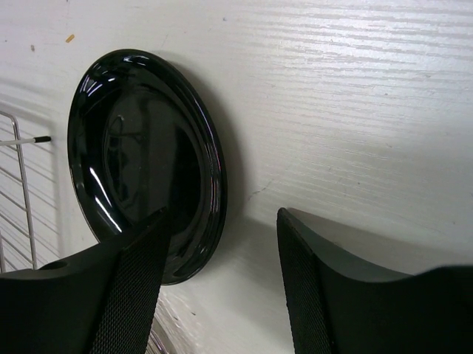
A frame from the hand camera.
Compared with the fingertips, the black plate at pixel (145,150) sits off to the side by 5.5 centimeters to the left.
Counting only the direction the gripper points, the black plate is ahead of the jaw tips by 5.4 centimeters.
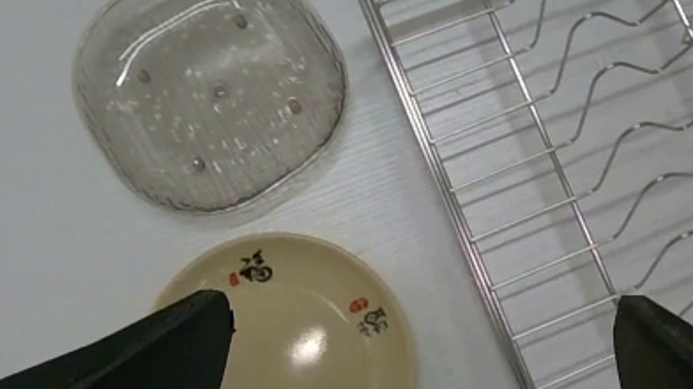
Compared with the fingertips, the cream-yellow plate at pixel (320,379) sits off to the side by 6.4 centimeters to the left.
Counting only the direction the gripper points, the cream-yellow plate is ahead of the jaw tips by 10.1 centimeters.
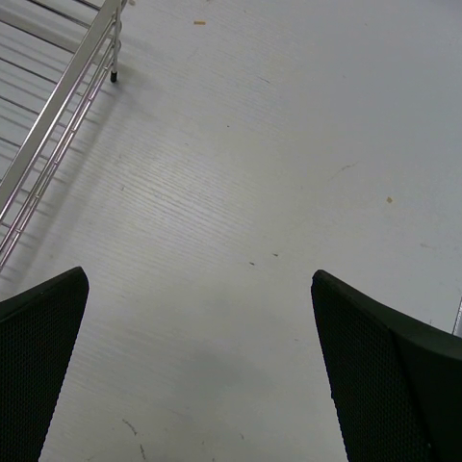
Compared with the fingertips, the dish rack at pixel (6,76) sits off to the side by 17.7 centimeters to the left.
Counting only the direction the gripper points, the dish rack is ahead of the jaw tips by 23.1 centimeters.
